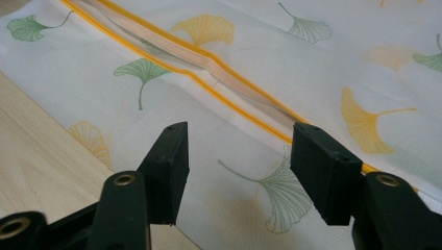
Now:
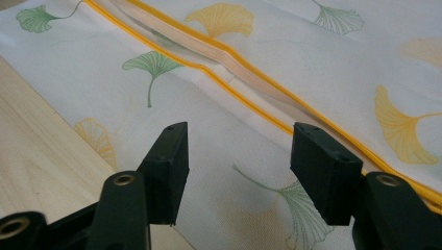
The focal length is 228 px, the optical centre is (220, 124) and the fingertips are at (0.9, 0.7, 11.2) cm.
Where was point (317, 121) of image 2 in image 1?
[292, 119]
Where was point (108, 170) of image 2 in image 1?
[103, 168]
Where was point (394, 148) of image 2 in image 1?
[357, 140]
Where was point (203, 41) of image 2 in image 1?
[189, 48]
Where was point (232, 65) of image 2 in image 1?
[216, 70]
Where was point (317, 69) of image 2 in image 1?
[291, 73]
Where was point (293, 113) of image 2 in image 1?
[270, 112]
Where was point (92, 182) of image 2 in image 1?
[87, 180]
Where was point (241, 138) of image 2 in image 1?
[225, 136]
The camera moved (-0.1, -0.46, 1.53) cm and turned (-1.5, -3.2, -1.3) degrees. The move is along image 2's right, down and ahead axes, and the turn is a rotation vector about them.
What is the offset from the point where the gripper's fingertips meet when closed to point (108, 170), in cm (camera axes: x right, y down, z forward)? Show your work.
In image 1: (103, 168)
Lens distortion: small
With the camera's turn undone = (103, 168) rotated by (1.5, 3.2, 1.3) degrees = (118, 158)
Shift in y = 158 - 170 = -12 px
Pixels from centre = 158 - 124 = 34 px
Depth = (focal length * move down - pixels from centre * move ahead) / shift = (228 * (-0.46) - 34 * 1.53) / (-12) = (-104.88 - 52.02) / (-12) = -156.9 / (-12) = 13.1 cm
Right of the camera = (x - centre x) * depth / focal length = (108 - 220) * 13.1 / 228 = -6.4 cm
Down from the camera = (y - centre y) * depth / focal length = (170 - 124) * 13.1 / 228 = 2.6 cm
Offset = (right, down, depth) - fingertips = (-6.4, 2.6, 13.1) - (0.9, 0.7, 11.2) = (-7.3, 1.9, 1.9) cm
Between the fingers? no
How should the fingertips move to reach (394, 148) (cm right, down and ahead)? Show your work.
In image 1: (357, 140)
Lens distortion: small
With the camera's turn undone = (357, 140) rotated by (1.5, 3.2, 1.3) degrees = (374, 138)
Shift in x = 374 - 394 = -20 px
Pixels from centre = 374 - 220 = 154 px
Depth = (focal length * move right - pixels from centre * move ahead) / shift = (228 * (-0.1) - 154 * 1.53) / (-20) = (-22.8 - 235.62) / (-20) = -258.42 / (-20) = 12.9 cm
Right of the camera ~ 10.0 cm
Down from the camera ~ 1.4 cm
Offset = (right, down, depth) - fingertips = (10.0, 1.4, 12.9) - (0.9, 0.7, 11.2) = (9.1, 0.7, 1.7) cm
Between the fingers? no
